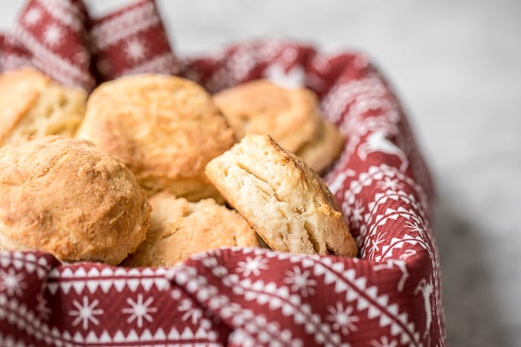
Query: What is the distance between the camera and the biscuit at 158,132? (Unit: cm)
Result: It's roughly 43.1 cm from the lens.
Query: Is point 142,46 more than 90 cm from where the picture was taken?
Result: no
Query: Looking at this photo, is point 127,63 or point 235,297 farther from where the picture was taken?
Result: Point 127,63, by depth.
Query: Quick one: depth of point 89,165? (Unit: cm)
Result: 38.5 cm from the camera.
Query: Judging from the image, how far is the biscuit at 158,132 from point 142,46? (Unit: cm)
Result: I get 9.7 cm.
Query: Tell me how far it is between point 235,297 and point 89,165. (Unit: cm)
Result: Approximately 8.0 cm.
